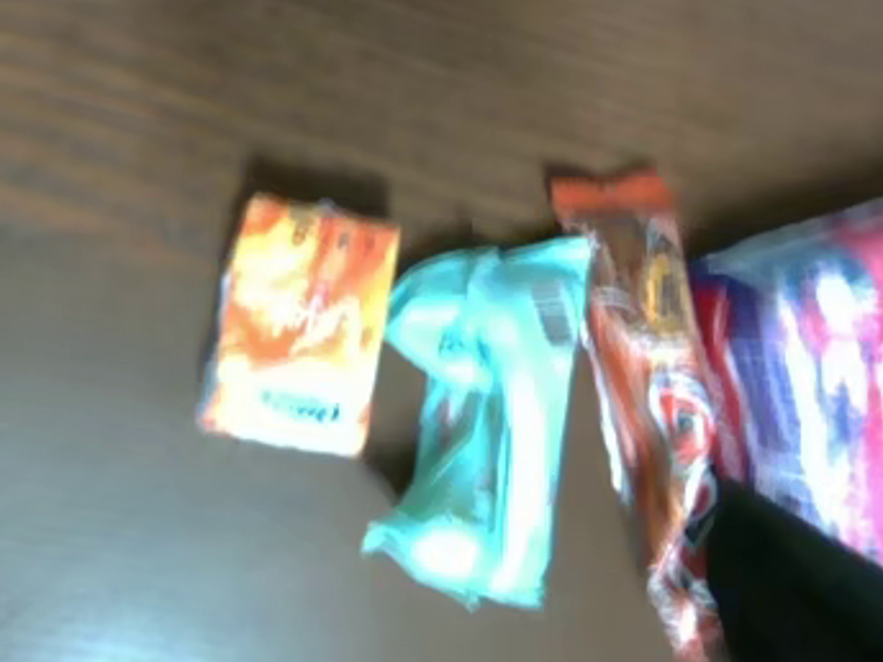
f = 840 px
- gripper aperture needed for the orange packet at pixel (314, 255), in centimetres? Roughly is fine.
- 5 cm
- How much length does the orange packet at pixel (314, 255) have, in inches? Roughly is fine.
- 3 in
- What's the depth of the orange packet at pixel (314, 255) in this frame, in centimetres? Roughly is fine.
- 26 cm
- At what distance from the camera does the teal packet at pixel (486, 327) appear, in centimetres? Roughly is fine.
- 26 cm
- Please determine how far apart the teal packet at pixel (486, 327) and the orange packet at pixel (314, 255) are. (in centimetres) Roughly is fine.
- 6 cm
